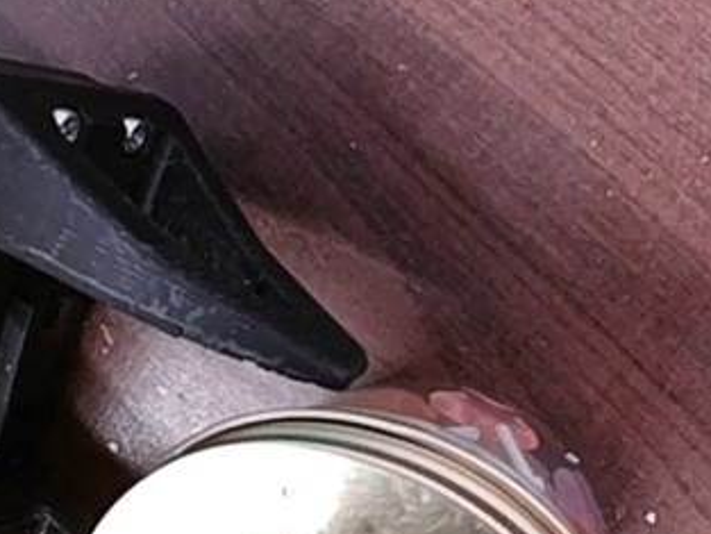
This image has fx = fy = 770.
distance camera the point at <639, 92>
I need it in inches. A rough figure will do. Seen from the camera, the point at <639, 92> lies at a depth of 6 in.
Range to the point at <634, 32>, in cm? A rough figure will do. The camera sees the point at <634, 32> at a depth of 15 cm.
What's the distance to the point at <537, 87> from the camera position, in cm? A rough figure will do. The range from the camera to the point at <537, 87> is 15 cm.
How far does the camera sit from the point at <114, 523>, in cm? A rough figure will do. Along the camera's viewing axis, the point at <114, 523> is 10 cm out.
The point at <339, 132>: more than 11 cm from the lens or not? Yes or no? yes
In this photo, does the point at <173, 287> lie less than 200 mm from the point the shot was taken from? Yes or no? yes
